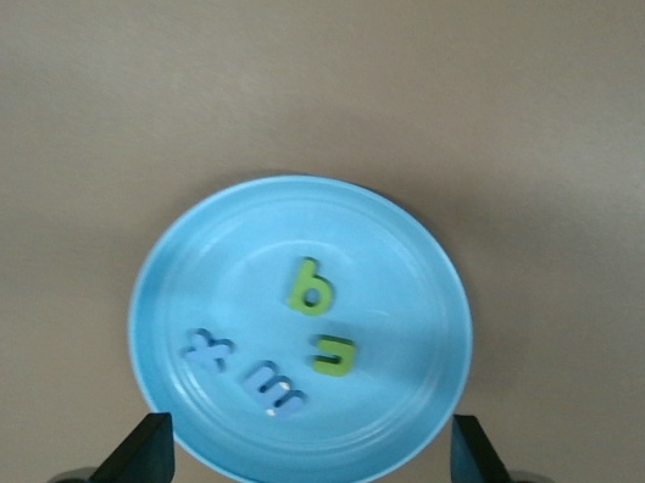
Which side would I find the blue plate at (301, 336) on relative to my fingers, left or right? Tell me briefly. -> Measured against the claw, the blue plate lies left.
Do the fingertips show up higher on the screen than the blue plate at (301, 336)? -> No.
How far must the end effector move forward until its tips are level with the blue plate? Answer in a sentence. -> Along the tool axis, the blue plate sits beyond the tool tip by 13.4 cm.
